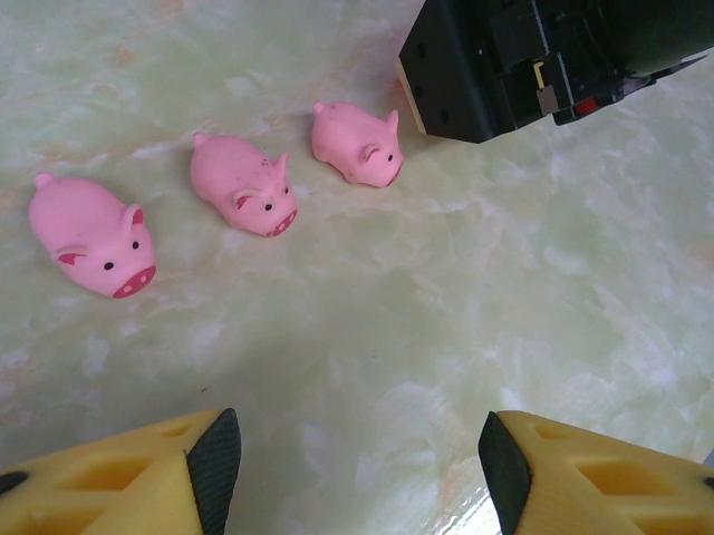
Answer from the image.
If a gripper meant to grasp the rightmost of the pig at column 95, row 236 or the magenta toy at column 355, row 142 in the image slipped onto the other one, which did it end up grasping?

the pig

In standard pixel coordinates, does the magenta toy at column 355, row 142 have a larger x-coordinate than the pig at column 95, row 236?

yes

